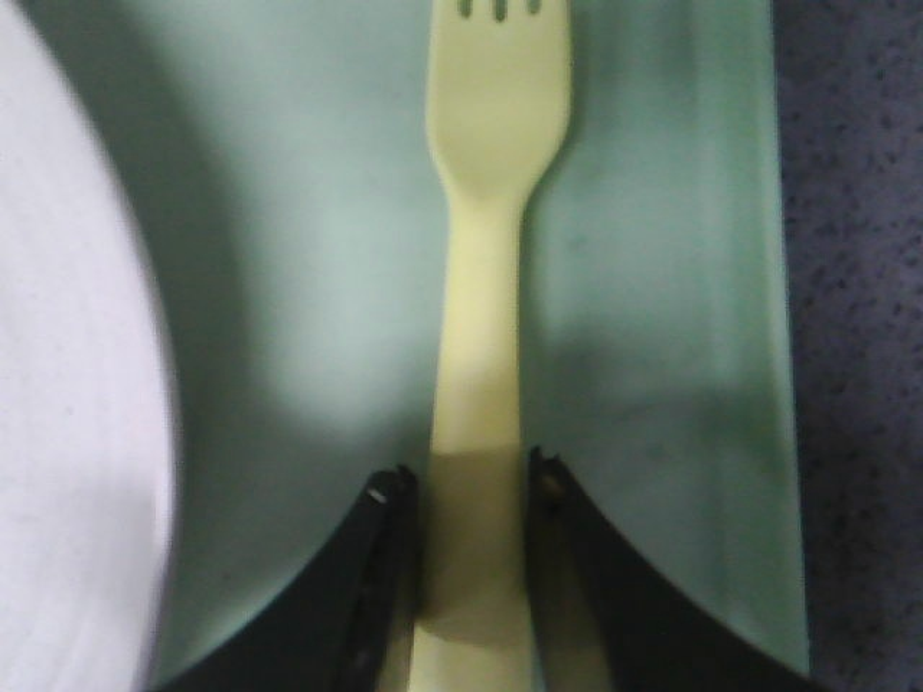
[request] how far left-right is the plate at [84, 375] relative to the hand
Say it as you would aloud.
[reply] seven centimetres left
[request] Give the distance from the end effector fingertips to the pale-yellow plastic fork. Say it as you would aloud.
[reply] seven centimetres
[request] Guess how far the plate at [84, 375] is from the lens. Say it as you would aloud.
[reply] twelve centimetres
